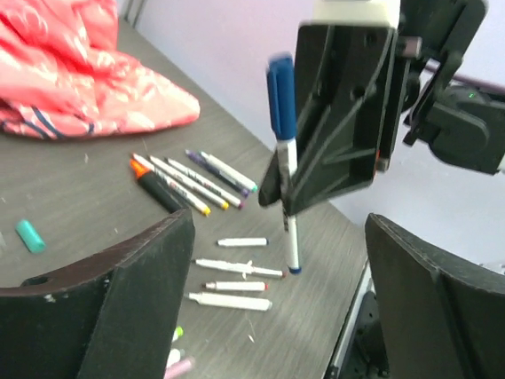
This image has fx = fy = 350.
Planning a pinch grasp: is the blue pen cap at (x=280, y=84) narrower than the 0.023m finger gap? yep
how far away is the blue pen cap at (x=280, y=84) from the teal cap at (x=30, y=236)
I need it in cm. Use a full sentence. Between the teal cap at (x=30, y=236) and the blue pen cap at (x=280, y=84), the distance is 30.3cm.
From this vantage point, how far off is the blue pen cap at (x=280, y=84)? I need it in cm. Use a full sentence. The blue pen cap at (x=280, y=84) is at a depth of 16.3cm.
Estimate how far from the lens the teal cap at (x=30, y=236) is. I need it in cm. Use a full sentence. The teal cap at (x=30, y=236) appears at a camera distance of 32.4cm.
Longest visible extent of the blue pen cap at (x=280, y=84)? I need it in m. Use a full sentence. The true length of the blue pen cap at (x=280, y=84), not its pixel size, is 0.041m.
